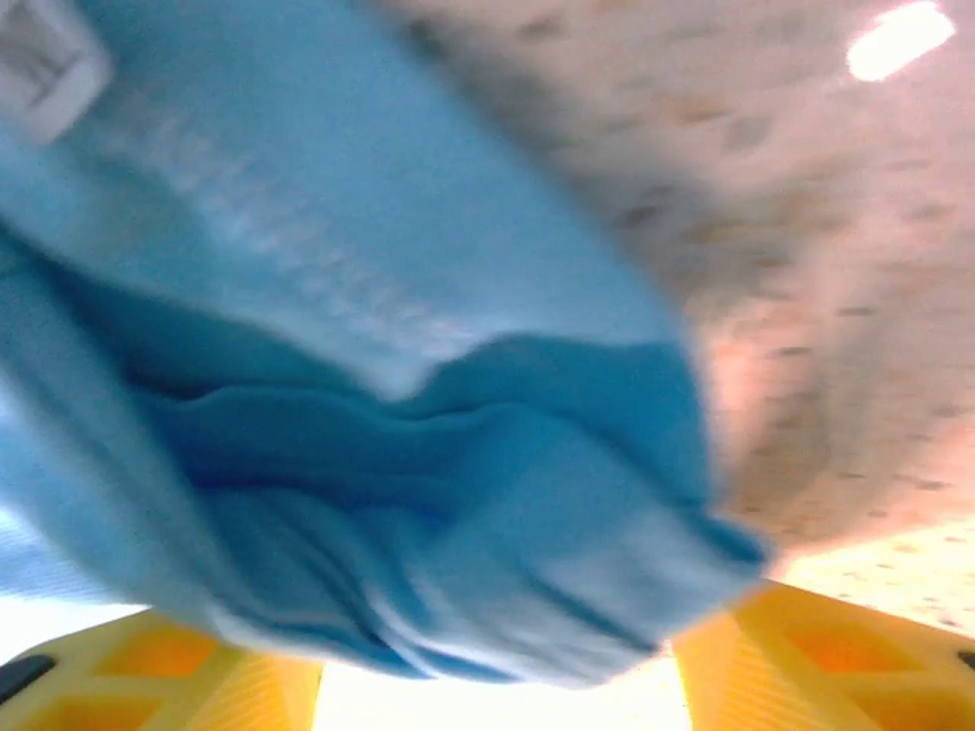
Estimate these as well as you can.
If the hand sits mid-frame, which side of it, right or left, has more room to spare because of the small label at (55, 64)?
[a] left [b] right
b
Is it false that the small label at (55, 64) sits left of the photo's centre?
[a] no [b] yes
a
